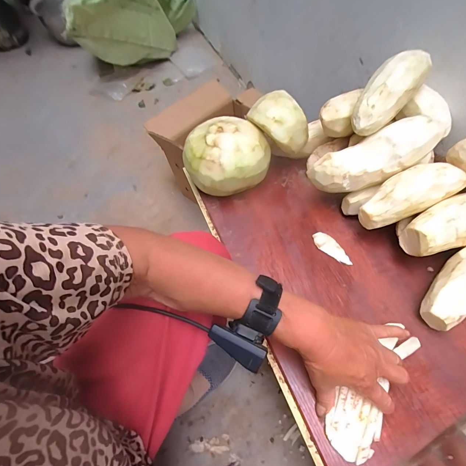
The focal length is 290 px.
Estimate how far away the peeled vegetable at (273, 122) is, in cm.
48.3
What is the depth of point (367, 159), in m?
0.402
